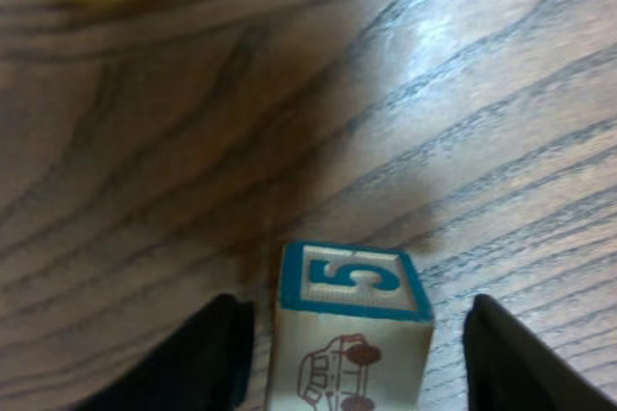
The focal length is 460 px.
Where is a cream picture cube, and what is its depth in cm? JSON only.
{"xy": [356, 320], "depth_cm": 8.0}
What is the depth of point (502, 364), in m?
0.072
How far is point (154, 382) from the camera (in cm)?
6.0
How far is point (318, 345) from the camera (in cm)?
8.0
